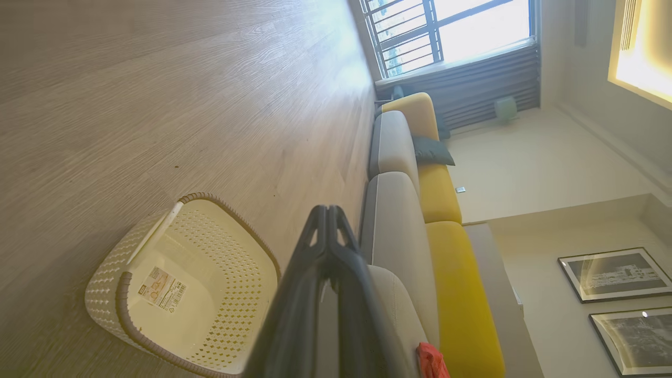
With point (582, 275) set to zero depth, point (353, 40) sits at 0.83 meters.
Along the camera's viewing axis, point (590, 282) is 2.04 meters out.
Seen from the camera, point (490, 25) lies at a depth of 3.50 meters.
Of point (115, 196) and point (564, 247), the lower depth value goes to point (115, 196).
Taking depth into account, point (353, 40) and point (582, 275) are 3.20 meters apart.
